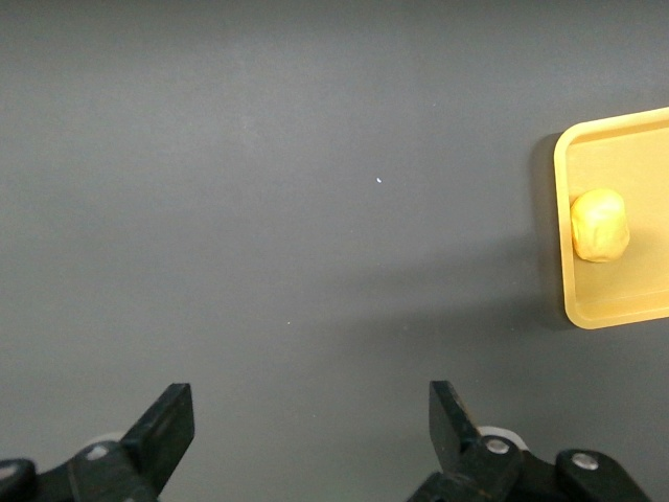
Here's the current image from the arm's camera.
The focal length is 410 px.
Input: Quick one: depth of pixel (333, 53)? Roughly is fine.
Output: 49 cm
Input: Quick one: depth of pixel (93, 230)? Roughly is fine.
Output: 53 cm
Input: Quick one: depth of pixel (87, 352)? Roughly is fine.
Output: 56 cm
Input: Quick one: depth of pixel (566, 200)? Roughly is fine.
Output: 49 cm
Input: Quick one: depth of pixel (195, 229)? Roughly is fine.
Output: 53 cm
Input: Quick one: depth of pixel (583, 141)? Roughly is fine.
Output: 50 cm
